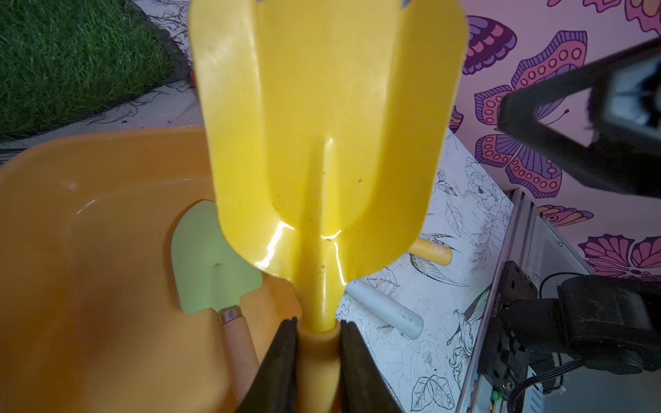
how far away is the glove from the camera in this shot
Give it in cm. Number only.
No glove visible.
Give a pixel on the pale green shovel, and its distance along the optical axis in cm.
(211, 257), 21.5 cm
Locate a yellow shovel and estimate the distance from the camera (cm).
(329, 125), 7.1 cm
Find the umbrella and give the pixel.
Not in view.
